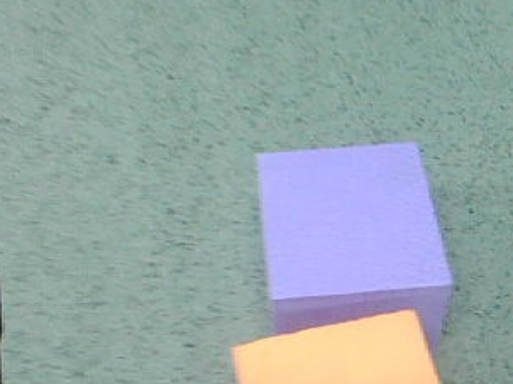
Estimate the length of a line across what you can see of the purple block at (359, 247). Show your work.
Real size ≈ 5.9 cm
Edge pixels: (266, 255), (441, 241)
Apparent size = √((441 − 266)² + (255 − 241)²) = 176 px
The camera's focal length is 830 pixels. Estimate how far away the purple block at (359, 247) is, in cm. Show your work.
Distance from the camera = focal length × real size / apparent size = 830 × 5.9 / 176 = 27.8 cm
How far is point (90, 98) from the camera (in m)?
0.40
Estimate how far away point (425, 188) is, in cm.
29.4
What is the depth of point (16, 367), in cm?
31.6
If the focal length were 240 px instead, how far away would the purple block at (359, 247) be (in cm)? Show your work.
Distance from the camera = focal length × real size / apparent size = 240 × 5.9 / 176 = 8.0 cm
